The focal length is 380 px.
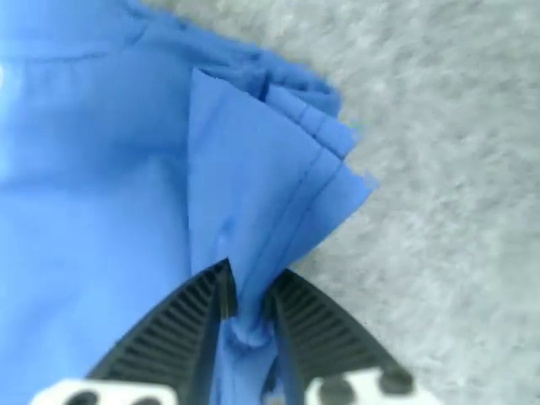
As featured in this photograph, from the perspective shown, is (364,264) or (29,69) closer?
(29,69)

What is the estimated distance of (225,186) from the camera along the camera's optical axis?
0.139 metres

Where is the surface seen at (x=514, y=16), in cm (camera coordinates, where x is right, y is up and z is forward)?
(9.3, 7.1, 14.3)

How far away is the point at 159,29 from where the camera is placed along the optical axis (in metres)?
0.137

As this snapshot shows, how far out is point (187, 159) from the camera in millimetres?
145

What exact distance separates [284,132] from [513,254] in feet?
0.359

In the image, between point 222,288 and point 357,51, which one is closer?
point 222,288

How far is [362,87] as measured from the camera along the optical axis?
0.504ft

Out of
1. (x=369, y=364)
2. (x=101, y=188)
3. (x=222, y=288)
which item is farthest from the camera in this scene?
(x=101, y=188)

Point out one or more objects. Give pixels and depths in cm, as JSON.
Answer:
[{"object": "blue shirt", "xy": [253, 169], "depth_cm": 13.3}]

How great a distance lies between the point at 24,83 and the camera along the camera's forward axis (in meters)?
0.137

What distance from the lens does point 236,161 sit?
0.447 feet

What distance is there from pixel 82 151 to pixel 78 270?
1.88 inches

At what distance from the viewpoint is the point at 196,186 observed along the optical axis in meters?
0.145

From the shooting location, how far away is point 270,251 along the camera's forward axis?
0.433 ft

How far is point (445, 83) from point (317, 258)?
3.44 inches

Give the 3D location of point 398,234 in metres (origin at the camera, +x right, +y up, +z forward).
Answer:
(0.055, -0.013, 0.162)

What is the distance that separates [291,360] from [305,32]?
4.83 inches
